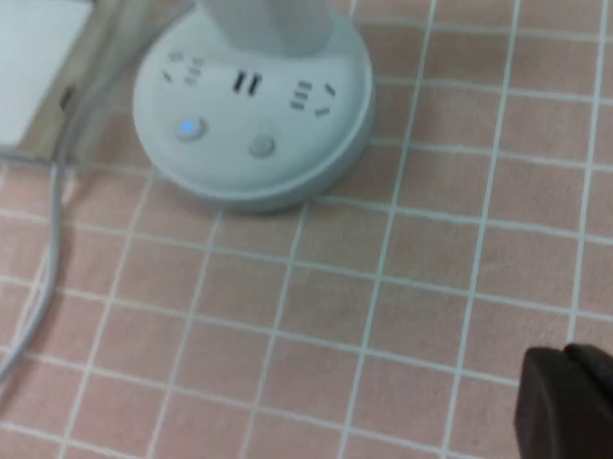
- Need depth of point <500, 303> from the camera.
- About 284 millimeters
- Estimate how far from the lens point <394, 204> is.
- About 306 millimeters
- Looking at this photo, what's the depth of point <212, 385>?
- About 301 millimeters
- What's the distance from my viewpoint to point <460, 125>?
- About 312 millimeters
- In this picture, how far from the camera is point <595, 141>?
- About 297 millimeters
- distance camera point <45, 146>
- About 338 millimeters
